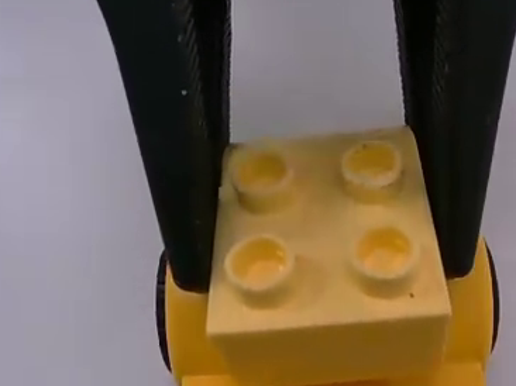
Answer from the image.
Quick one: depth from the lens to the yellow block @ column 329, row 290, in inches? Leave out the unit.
3
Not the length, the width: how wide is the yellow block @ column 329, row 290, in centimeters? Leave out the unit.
3
